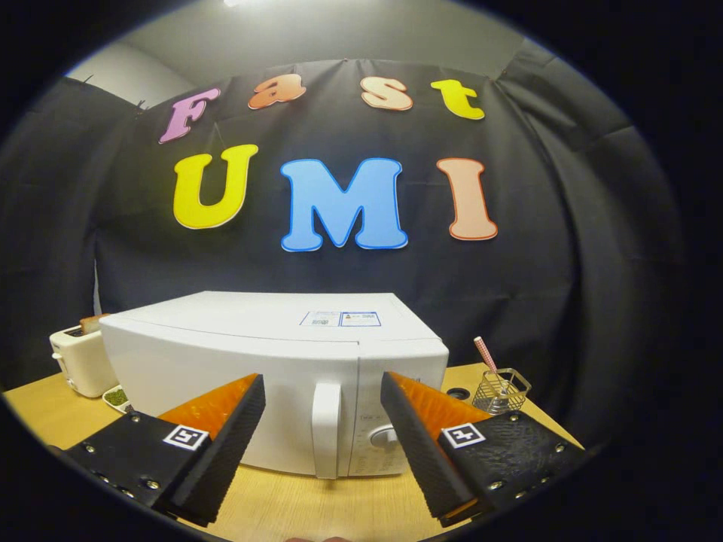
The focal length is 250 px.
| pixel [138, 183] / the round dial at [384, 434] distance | 114.1 cm. |
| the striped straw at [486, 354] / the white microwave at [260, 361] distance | 38.8 cm. |
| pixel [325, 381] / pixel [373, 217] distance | 54.8 cm. |
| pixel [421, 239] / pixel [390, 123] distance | 45.2 cm. |
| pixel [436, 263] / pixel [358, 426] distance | 55.0 cm. |
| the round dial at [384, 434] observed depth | 18.2 cm. |
